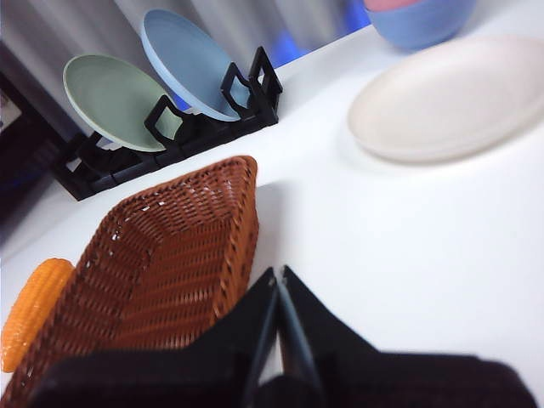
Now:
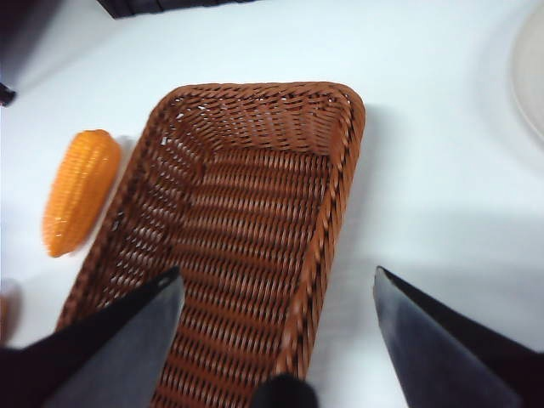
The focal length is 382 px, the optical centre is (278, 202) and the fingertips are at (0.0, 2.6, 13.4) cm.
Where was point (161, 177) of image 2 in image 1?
[110, 263]
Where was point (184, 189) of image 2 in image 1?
[132, 273]
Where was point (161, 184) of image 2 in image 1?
[110, 268]
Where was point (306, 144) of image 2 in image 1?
[226, 210]
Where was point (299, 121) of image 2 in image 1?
[217, 192]
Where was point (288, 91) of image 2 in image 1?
[205, 170]
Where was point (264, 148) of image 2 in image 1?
[197, 226]
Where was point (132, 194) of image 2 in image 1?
[84, 274]
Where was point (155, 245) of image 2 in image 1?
[106, 319]
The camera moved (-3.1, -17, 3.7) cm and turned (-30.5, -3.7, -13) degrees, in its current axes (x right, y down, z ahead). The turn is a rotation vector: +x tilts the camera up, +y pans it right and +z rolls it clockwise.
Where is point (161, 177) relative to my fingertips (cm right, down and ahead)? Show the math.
In image 1: (110, 263)
Lens distortion: small
Without the rotation = (110, 263) rotated by (30.5, 3.7, 13) degrees = (140, 14)
Disparity in y = 14 - 177 = -163 px
Pixels from centre = 14 - 202 = -188 px
Depth = (focal length * move down - pixels from centre * move ahead) / disparity = (382 * (-17) - (-188) * 3.7) / (-163) = (-6494 - (-695.6)) / (-163) = -5798.4 / (-163) = 35.6 cm
Right of the camera = (x - centre x) * depth / focal length = (161 - 278) * 35.6 / 382 = -10.9 cm
Down from the camera = (y - centre y) * depth / focal length = (177 - 202) * 35.6 / 382 = -2.3 cm
From the fingertips = (right, down, depth) - fingertips = (-10.9, -2.3, 35.6) - (0.0, 2.6, 13.4) = (-10.9, -4.9, 22.2) cm
Would closing now pinch that exact spot? no
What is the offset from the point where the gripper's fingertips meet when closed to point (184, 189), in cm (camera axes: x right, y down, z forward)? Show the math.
In image 1: (132, 273)
Lens distortion: small
Without the rotation = (132, 273) rotated by (30.5, 3.7, 13) degrees = (163, 31)
Disparity in y = 31 - 189 = -158 px
Pixels from centre = 31 - 202 = -171 px
Depth = (focal length * move down - pixels from centre * move ahead) / disparity = (382 * (-17) - (-171) * 3.7) / (-158) = (-6494 - (-632.7)) / (-158) = -5861.3 / (-158) = 37.1 cm
Right of the camera = (x - centre x) * depth / focal length = (184 - 278) * 37.1 / 382 = -9.1 cm
Down from the camera = (y - centre y) * depth / focal length = (189 - 202) * 37.1 / 382 = -1.3 cm
From the fingertips = (right, down, depth) - fingertips = (-9.1, -1.3, 37.1) - (0.0, 2.6, 13.4) = (-9.1, -3.9, 23.7) cm
Would closing now pinch that exact spot? no
